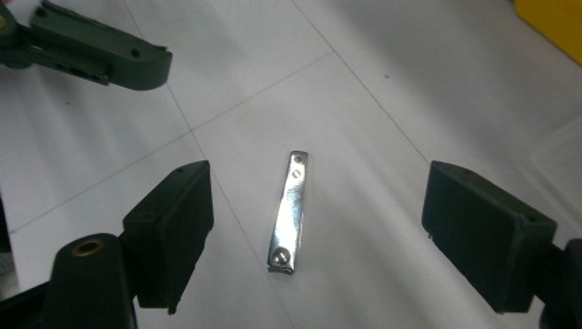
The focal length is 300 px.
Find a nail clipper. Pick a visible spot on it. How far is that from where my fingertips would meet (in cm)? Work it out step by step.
Where the fingertips would meet: at (314, 181), depth ≈ 11.2 cm
Nail clipper: at (290, 211), depth ≈ 13.4 cm
Ahead = object depth - fingertip depth = 13.4 - 11.2 = 2.2 cm
Right of the fingertips ≈ -0.9 cm
Down from the fingertips ≈ 1.5 cm
Straight-line distance = √(ahead² + right² + down²) = √(2.2² + (-0.9)² + 1.5²) = 2.8 cm
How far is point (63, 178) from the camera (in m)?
0.16
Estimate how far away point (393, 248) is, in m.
0.13
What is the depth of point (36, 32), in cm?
8.6
